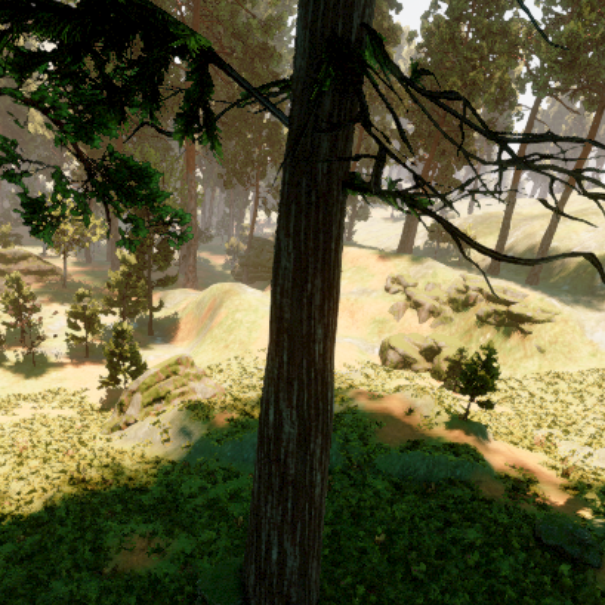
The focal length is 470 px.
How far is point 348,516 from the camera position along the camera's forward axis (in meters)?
14.9

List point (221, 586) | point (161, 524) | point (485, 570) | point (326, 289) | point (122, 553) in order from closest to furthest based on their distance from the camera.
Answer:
point (326, 289), point (221, 586), point (485, 570), point (122, 553), point (161, 524)

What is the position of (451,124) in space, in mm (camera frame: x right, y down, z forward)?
(15935, -18447, 53633)

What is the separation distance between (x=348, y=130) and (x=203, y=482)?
1475 cm

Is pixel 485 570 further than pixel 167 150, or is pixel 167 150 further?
pixel 167 150

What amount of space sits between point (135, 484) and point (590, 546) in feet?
53.6

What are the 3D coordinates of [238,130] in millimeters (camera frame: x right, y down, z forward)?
(-7749, -20329, 61212)

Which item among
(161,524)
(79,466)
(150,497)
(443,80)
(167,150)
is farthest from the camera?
(167,150)

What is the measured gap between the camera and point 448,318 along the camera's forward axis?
139 ft

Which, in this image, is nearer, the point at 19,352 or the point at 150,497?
the point at 150,497

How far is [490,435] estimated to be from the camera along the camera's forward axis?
20.8 m

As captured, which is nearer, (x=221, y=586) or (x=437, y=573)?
(x=221, y=586)

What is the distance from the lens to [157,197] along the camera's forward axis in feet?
39.4

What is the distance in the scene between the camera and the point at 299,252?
9.09m

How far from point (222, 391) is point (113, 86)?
2005 cm

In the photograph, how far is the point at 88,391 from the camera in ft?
115

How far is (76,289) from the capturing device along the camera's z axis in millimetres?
55138

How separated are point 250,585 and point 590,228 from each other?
58823 millimetres

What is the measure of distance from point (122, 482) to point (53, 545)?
4.51 meters

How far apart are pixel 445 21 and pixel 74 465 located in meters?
48.3

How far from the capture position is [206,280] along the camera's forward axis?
71589 mm

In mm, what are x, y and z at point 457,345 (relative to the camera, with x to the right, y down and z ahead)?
(12982, 3781, 39402)

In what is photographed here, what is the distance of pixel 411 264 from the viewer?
160ft
